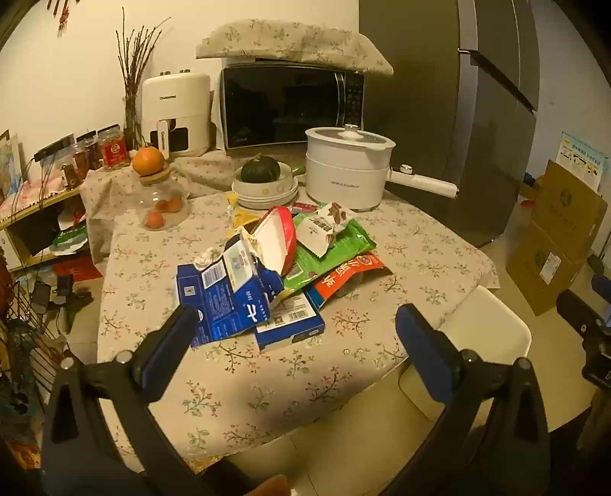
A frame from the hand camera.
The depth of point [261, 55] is 0.464 meters.
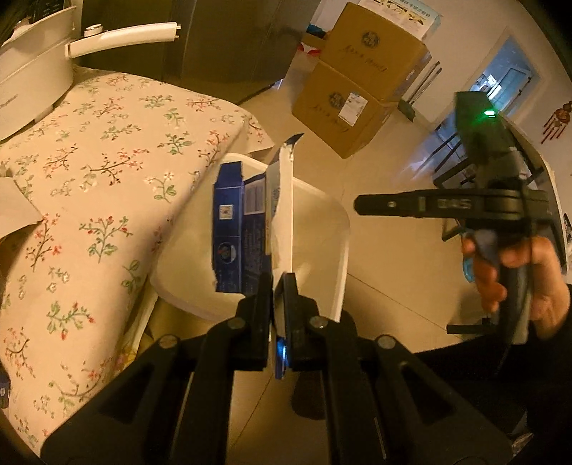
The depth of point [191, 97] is 0.271 meters.
